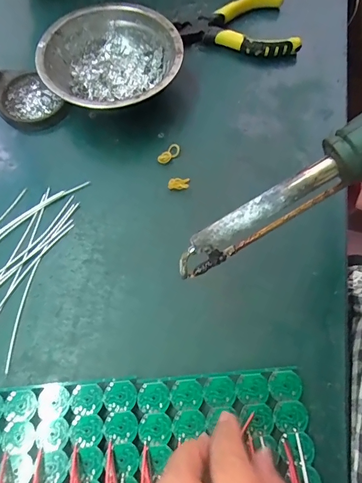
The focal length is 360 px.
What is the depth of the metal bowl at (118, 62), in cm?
33.8
